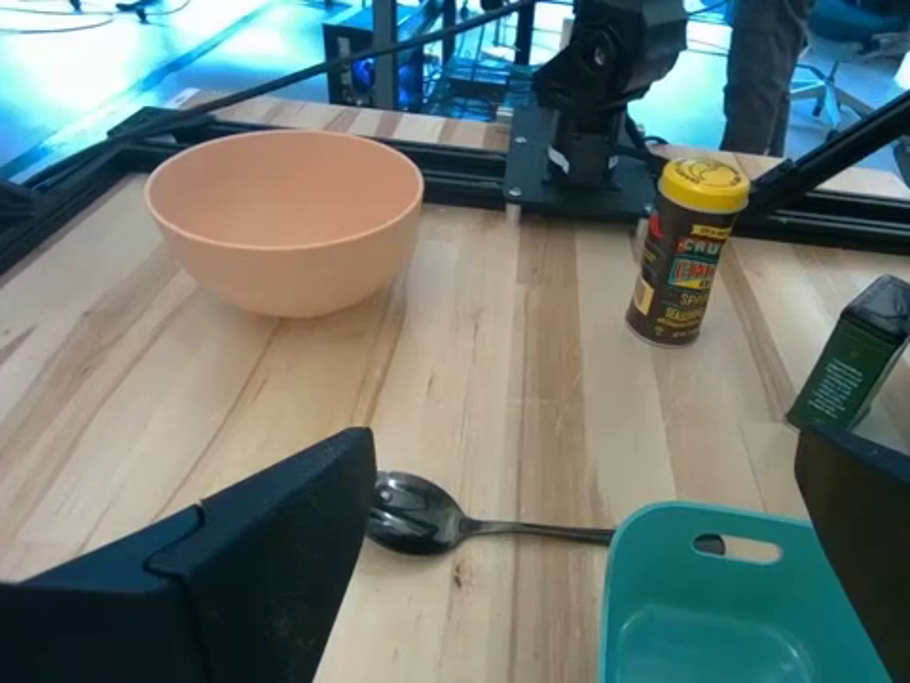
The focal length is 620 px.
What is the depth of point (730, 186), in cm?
33.6
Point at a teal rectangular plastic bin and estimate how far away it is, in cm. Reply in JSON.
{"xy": [715, 617], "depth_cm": 25.0}
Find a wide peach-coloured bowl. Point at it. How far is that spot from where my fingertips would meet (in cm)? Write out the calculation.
Where the fingertips would meet: at (597, 455), depth: about 11.0 cm
Wide peach-coloured bowl: at (285, 207), depth: about 40.9 cm
Forward = object depth - fingertip depth = 40.9 - 11.0 = 29.9 cm
Right of the fingertips: about -18.0 cm
Down from the fingertips: about -11.3 cm
Distance = sqrt(forward^2 + right^2 + down^2) = sqrt(29.9^2 + (-18.0)^2 + (-11.3)^2) = 36.7 cm
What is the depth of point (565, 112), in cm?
45.7
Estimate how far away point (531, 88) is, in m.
0.48
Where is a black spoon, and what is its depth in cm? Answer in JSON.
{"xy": [419, 524], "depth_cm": 25.9}
